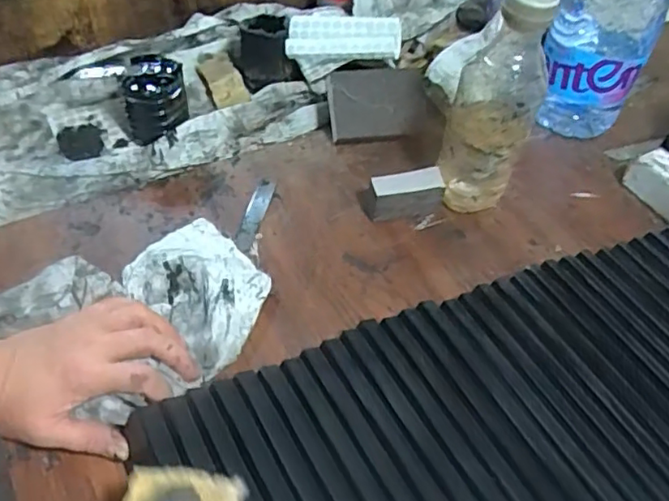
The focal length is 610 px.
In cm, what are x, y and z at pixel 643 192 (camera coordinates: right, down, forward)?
(30.6, -5.7, 60.2)

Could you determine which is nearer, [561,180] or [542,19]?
[542,19]

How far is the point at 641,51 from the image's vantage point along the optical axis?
1.920ft

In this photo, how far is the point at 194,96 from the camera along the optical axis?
71.3 cm

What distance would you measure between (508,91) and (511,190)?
14.0 cm

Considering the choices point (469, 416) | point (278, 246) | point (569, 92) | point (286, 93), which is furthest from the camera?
point (286, 93)

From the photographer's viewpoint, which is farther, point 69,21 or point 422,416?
point 69,21

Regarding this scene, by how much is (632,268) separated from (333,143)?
0.31 meters

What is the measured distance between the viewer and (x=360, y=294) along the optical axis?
539 mm

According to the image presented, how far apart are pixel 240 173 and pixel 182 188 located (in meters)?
0.06

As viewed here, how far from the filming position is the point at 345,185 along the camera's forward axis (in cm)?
61.3

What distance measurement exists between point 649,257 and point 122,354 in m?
0.43

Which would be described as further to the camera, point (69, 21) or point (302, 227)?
point (69, 21)

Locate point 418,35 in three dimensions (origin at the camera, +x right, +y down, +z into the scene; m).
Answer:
(0.100, -0.254, 0.731)

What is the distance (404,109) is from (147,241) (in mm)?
288

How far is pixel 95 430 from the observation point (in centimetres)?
41.7

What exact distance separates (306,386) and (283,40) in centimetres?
39.6

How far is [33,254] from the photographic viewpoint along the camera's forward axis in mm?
554

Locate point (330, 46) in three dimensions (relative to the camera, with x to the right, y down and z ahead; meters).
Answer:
(-0.004, -0.215, 0.654)

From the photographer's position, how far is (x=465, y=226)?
590mm

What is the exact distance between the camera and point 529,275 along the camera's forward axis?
50.1cm

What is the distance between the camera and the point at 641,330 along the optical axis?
1.564 feet

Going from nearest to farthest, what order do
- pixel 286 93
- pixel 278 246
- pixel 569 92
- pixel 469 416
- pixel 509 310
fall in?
pixel 469 416 → pixel 509 310 → pixel 278 246 → pixel 569 92 → pixel 286 93
